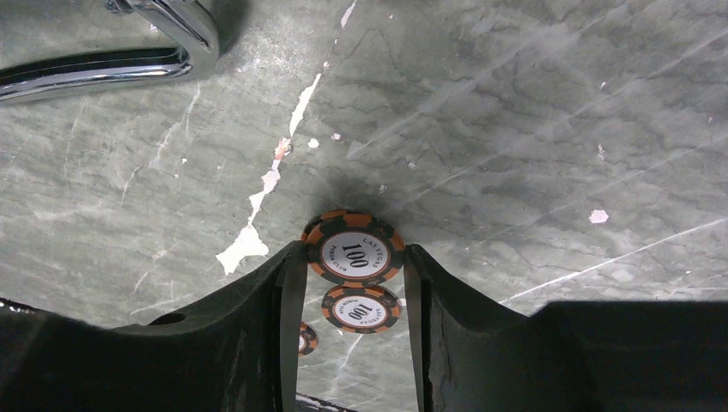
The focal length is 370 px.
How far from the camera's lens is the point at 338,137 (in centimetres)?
13.0

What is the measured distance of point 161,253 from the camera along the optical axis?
179 millimetres

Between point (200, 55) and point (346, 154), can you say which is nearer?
point (200, 55)

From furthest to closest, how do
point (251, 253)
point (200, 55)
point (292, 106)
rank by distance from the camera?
point (251, 253), point (292, 106), point (200, 55)

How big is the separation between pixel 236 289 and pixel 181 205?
0.270 ft

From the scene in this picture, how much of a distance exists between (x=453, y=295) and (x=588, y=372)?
0.058 m

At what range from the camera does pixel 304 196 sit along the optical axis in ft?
0.487

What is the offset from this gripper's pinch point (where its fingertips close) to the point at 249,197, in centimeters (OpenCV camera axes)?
(-4.4, -2.1, 0.2)

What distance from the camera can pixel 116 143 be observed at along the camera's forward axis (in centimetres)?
14.0

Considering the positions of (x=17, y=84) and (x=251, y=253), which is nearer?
(x=17, y=84)

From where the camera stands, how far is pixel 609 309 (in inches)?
1.31

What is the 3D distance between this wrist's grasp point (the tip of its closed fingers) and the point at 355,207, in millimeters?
17

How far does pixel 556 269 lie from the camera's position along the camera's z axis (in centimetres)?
16.3

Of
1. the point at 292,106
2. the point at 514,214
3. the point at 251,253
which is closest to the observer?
the point at 292,106

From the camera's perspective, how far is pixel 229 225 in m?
0.162

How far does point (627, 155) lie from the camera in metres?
0.125

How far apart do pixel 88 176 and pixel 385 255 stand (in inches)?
4.92

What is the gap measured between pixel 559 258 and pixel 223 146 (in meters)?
0.144

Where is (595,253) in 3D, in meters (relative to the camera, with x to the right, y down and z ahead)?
(0.094, 0.021, 0.155)

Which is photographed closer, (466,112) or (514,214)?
(466,112)

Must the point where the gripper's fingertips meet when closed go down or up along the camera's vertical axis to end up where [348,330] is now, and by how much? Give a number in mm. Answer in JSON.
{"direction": "down", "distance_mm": 49}

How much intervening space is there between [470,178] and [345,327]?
0.110m

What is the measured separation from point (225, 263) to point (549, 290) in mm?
154

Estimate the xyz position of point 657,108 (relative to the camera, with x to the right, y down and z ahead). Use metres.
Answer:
(0.089, -0.030, 0.114)

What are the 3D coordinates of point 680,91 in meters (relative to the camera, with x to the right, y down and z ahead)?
(0.093, -0.034, 0.110)

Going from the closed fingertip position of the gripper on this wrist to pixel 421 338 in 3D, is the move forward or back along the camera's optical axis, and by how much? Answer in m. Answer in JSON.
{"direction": "back", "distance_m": 0.051}

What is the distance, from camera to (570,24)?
101 mm
